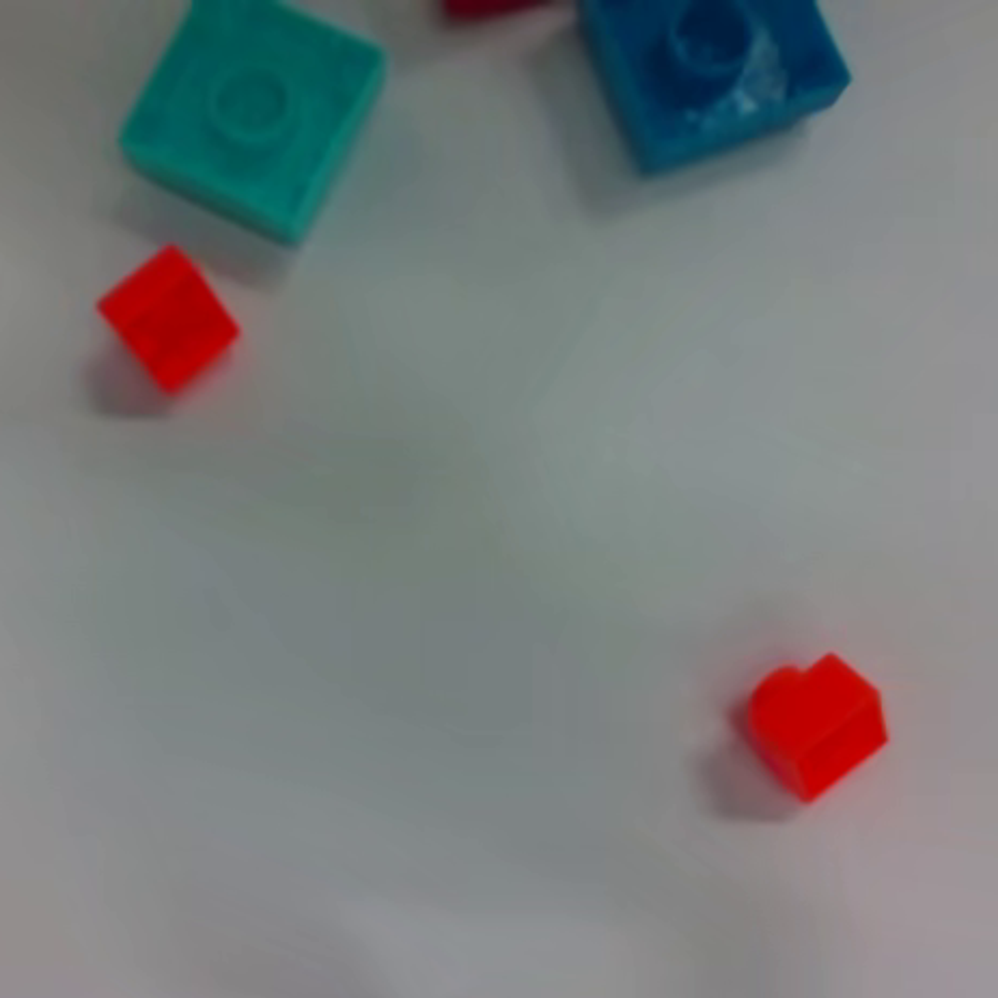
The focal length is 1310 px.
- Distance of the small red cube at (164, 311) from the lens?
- 7.9in
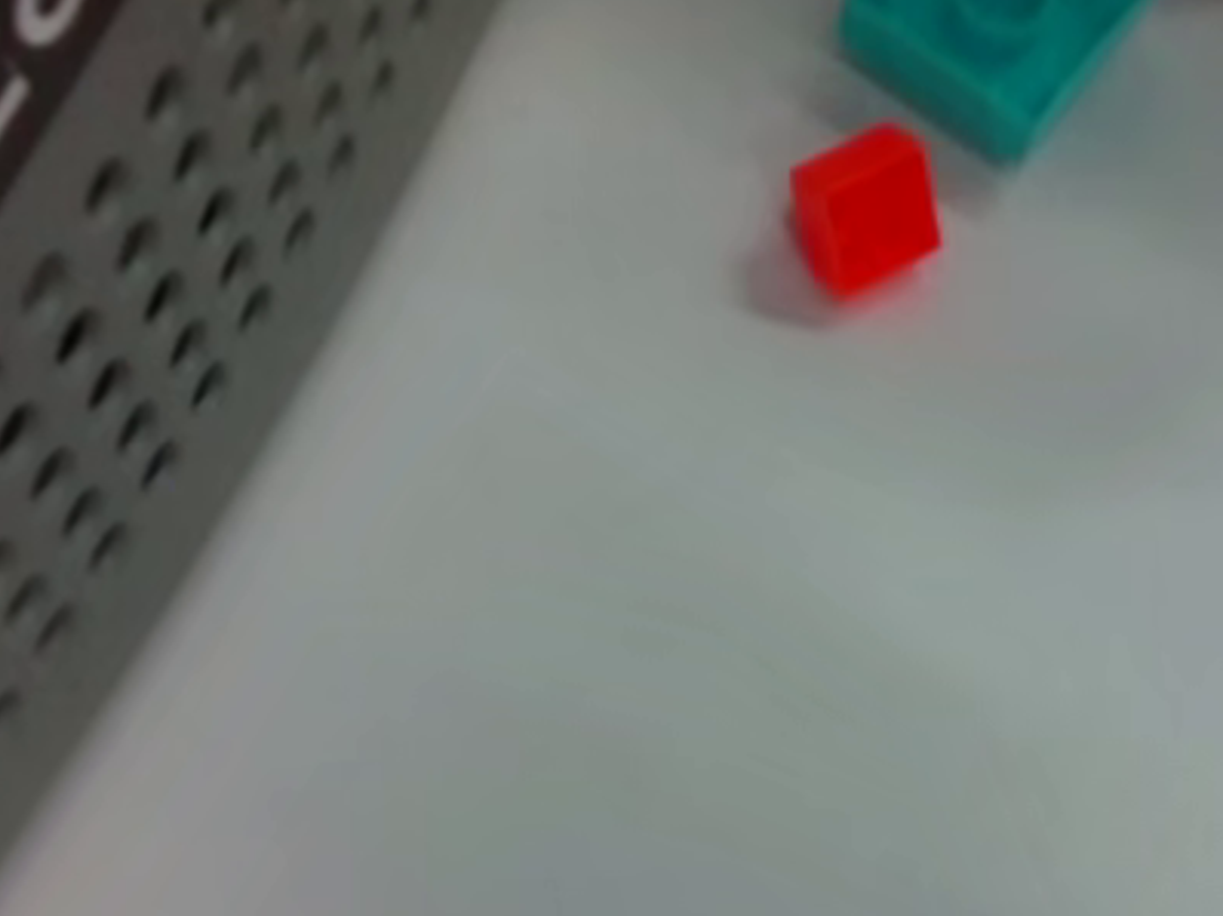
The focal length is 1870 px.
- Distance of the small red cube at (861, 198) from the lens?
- 9.5in
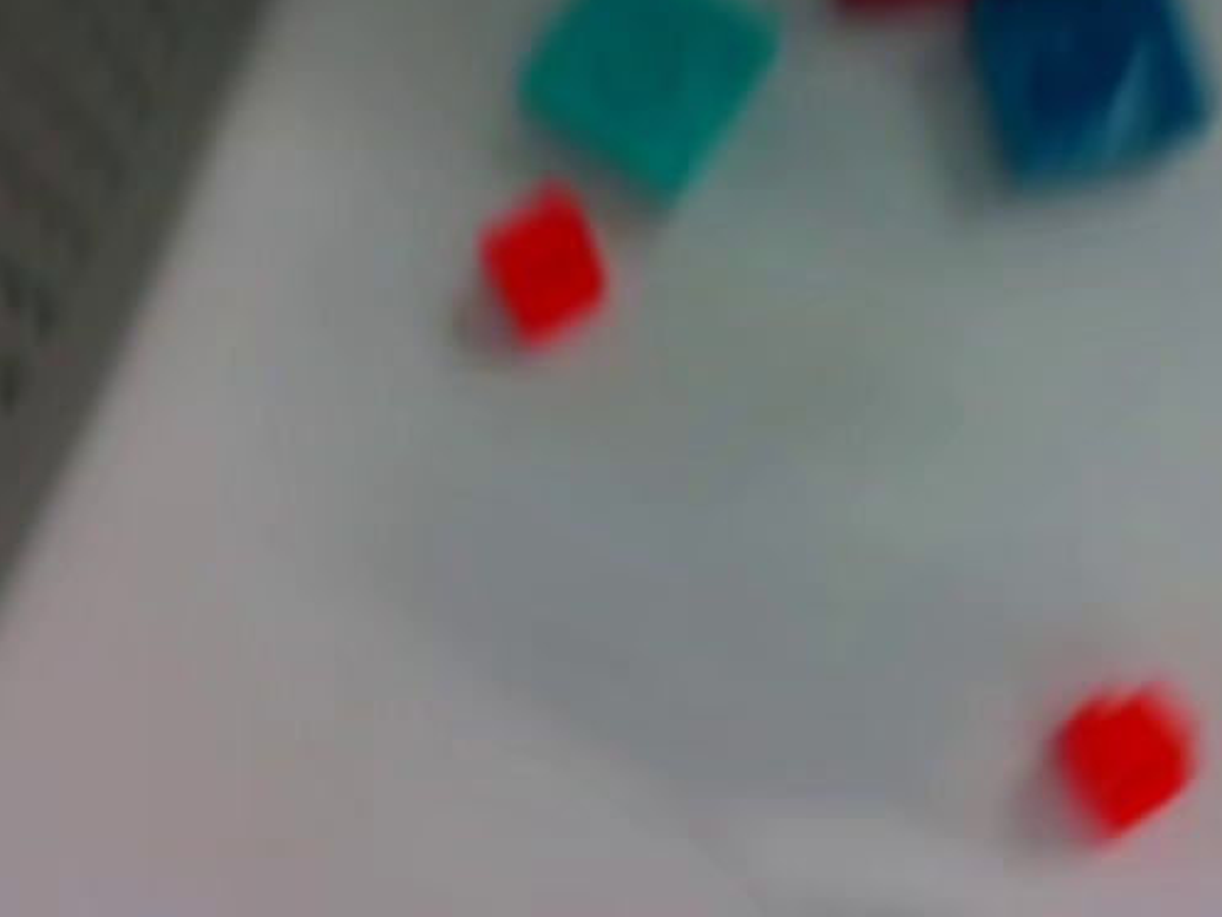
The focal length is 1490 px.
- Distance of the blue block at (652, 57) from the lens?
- 9.2in
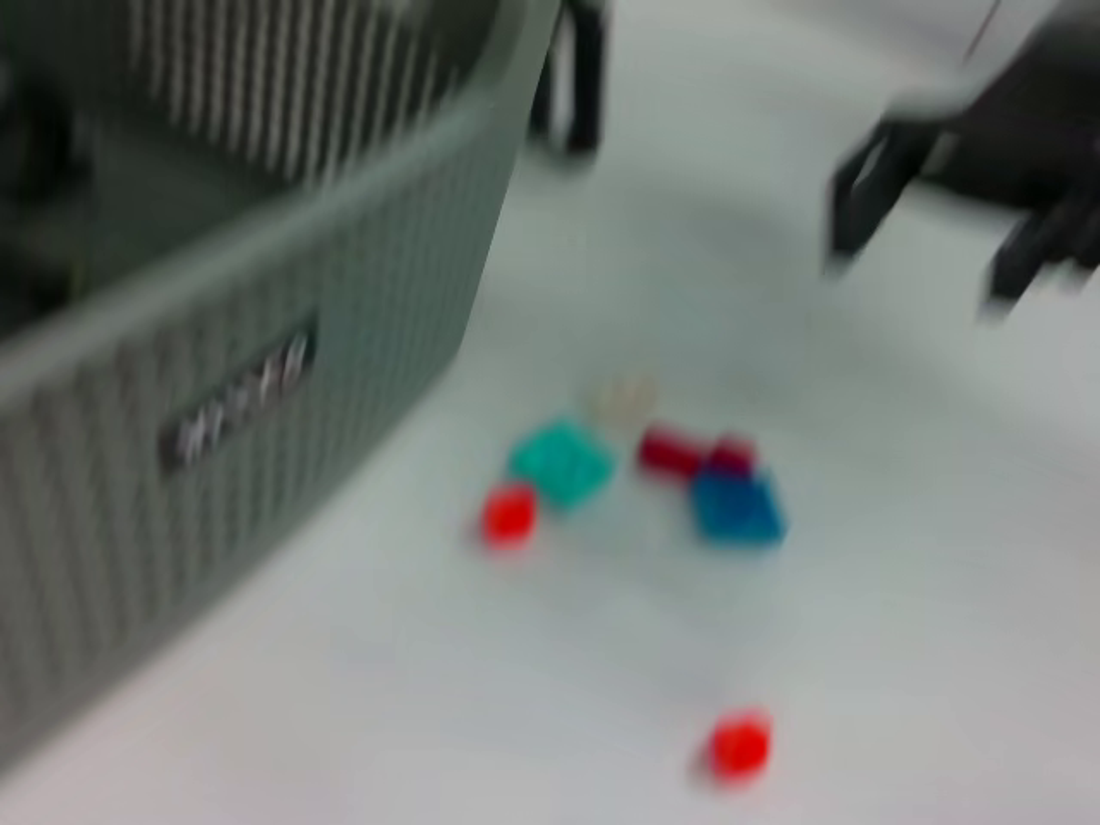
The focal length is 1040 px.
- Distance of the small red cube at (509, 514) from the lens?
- 15.0in
